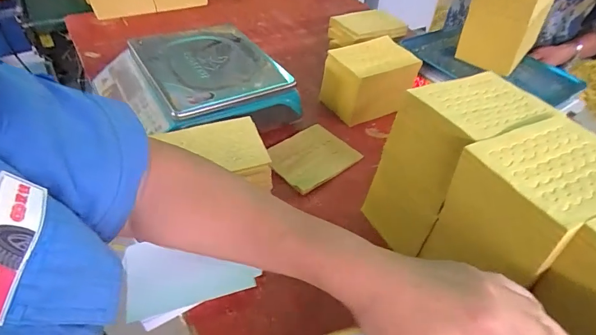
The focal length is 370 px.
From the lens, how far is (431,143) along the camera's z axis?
451 millimetres

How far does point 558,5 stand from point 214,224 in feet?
3.491

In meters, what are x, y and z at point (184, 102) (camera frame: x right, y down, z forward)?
(-0.181, -0.104, 0.592)

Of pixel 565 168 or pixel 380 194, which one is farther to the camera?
pixel 380 194

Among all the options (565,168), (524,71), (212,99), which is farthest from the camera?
(524,71)

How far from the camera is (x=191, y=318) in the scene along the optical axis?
448 mm

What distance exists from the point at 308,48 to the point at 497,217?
0.777m

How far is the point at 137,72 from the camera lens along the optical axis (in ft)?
2.196

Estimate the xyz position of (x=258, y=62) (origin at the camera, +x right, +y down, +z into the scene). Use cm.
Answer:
(-7.4, -19.9, 69.0)

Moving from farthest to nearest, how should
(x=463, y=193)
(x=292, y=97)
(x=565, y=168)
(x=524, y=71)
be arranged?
(x=524, y=71) > (x=292, y=97) > (x=463, y=193) > (x=565, y=168)

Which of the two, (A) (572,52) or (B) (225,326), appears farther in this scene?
(A) (572,52)

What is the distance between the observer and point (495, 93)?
18.63 inches

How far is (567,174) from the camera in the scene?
347 millimetres

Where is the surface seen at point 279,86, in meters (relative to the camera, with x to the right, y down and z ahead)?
(-0.031, -0.142, 0.635)

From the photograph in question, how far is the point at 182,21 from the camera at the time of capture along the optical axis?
1056 millimetres

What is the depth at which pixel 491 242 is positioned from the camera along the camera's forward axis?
1.322ft

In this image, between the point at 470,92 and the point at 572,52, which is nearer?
the point at 470,92

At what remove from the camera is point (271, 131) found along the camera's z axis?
686 millimetres

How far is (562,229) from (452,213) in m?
0.136

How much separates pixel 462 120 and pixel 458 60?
1.445 feet

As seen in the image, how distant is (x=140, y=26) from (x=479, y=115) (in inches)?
37.10

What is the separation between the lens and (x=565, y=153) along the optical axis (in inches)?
14.70

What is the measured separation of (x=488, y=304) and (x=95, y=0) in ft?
3.966
